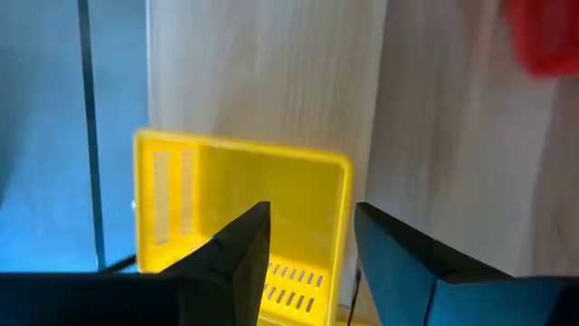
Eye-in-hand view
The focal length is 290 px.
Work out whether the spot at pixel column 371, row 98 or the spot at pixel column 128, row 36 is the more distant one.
the spot at pixel column 128, row 36
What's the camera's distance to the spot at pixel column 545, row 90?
approx. 0.20 metres
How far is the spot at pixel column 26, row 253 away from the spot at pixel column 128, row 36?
approx. 1.65 metres
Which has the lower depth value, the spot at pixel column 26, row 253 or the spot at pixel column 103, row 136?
the spot at pixel column 103, row 136
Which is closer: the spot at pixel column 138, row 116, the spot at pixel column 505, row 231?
the spot at pixel column 505, row 231
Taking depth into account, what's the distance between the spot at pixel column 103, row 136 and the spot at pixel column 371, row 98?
approx. 1.62 metres
